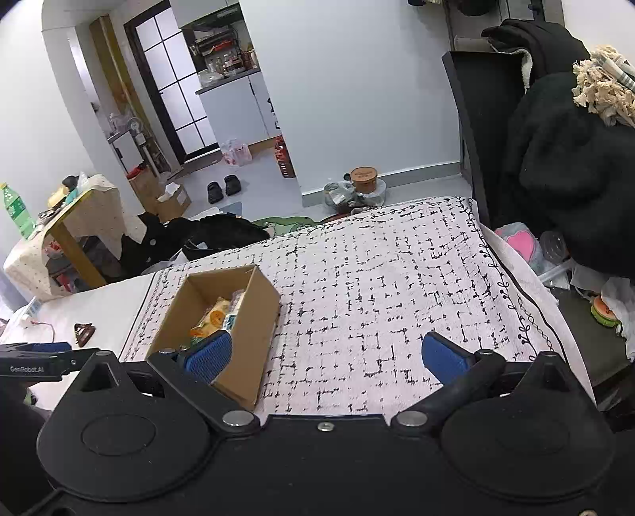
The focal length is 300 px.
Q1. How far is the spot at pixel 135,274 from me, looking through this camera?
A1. Roughly 1.397 meters

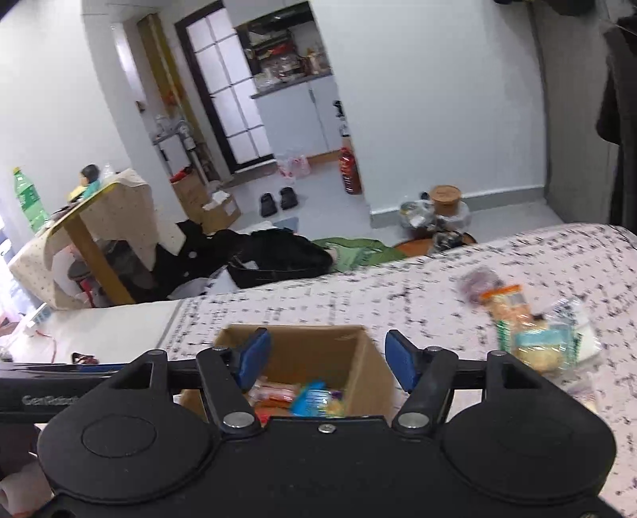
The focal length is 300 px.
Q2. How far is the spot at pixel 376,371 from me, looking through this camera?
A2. Roughly 0.213 meters

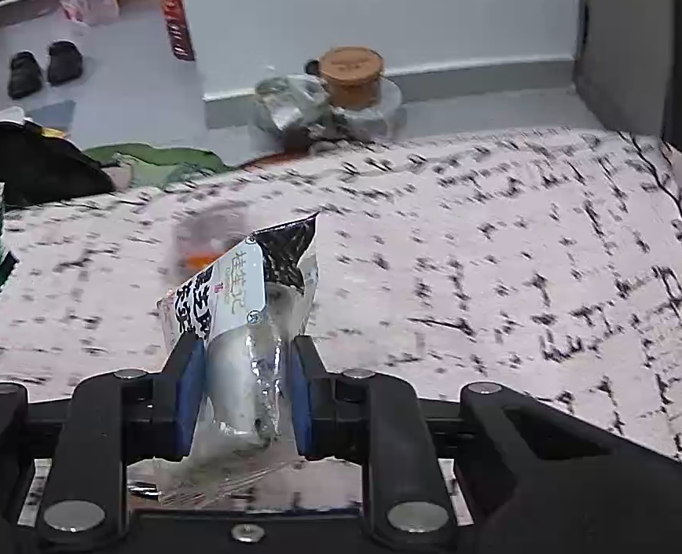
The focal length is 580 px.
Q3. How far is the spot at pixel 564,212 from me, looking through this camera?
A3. Roughly 0.310 meters

